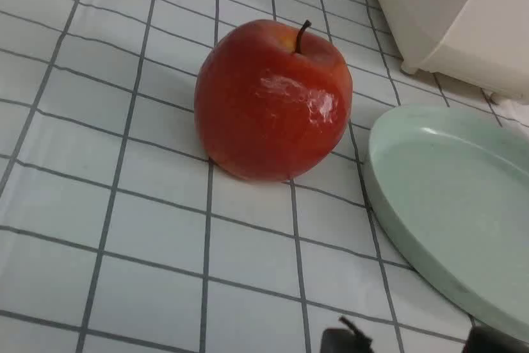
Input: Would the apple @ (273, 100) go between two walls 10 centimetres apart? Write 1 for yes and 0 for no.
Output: 1
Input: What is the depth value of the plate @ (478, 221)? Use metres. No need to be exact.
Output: Roughly 0.35 metres
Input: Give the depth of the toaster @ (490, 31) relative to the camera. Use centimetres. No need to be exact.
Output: Roughly 40 centimetres
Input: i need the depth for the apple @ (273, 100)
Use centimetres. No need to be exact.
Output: Roughly 26 centimetres
